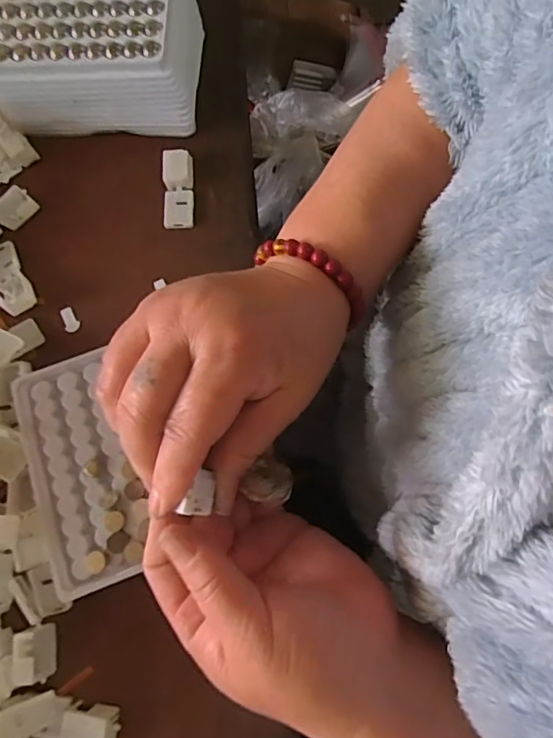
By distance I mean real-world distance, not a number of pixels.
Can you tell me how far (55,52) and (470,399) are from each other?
32.5 cm

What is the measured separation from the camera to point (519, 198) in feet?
0.63

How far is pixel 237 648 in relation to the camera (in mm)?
214

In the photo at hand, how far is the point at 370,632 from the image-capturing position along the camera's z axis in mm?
229

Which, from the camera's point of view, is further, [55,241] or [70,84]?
[55,241]

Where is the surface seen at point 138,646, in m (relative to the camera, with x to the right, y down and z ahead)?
(-0.073, 0.151, 0.323)

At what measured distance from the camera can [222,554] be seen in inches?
8.78

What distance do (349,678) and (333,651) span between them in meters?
0.01

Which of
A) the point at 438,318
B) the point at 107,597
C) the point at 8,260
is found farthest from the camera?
the point at 8,260

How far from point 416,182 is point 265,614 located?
211mm

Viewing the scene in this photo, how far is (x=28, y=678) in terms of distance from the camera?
0.32 m

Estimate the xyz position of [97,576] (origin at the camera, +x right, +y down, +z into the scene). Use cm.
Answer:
(-9.3, 10.9, 31.3)

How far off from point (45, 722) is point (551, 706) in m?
0.26

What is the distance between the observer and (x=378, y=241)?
0.25 m

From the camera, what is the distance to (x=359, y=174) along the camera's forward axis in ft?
0.83

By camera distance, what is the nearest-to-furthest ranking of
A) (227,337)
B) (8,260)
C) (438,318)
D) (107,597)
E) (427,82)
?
(227,337) → (438,318) → (427,82) → (107,597) → (8,260)

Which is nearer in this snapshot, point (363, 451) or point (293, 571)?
point (293, 571)

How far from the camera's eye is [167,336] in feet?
0.66

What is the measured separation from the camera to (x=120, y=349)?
0.704 ft

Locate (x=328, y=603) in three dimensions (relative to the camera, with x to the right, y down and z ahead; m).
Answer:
(0.025, 0.096, 0.229)

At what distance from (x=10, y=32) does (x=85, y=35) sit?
50 millimetres

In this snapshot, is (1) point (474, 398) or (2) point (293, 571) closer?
(1) point (474, 398)

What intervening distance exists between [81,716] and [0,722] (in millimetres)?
39
